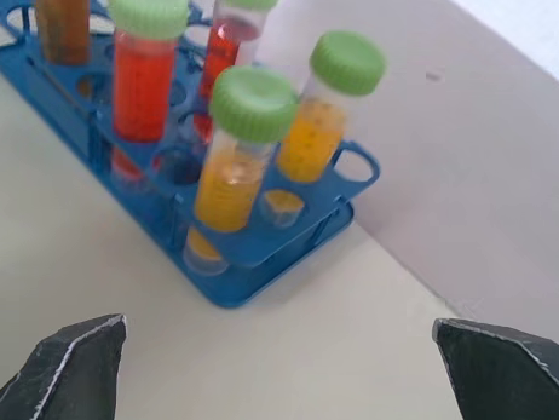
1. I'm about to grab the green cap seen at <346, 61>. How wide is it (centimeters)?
3.4 centimeters
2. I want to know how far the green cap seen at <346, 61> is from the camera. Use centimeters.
21.9 centimeters
